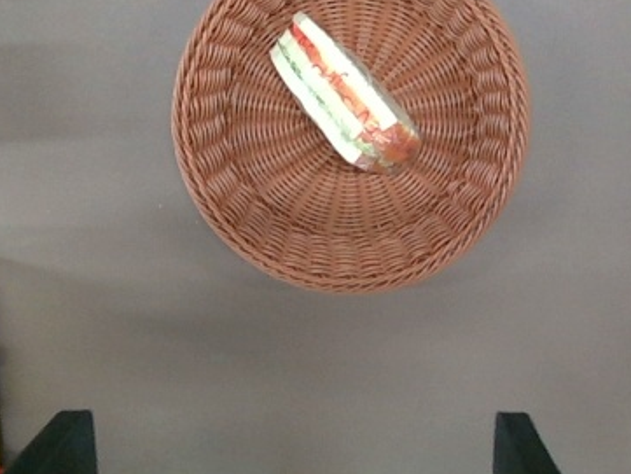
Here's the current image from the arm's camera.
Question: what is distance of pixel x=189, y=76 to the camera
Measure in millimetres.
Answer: 549mm.

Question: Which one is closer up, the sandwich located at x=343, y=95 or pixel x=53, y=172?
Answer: The sandwich located at x=343, y=95.

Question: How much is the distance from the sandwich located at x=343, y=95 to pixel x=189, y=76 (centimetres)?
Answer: 13cm.

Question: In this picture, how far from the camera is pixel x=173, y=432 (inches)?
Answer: 27in.

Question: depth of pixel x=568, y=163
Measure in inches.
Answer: 24in.

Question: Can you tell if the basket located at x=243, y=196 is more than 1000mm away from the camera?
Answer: No.

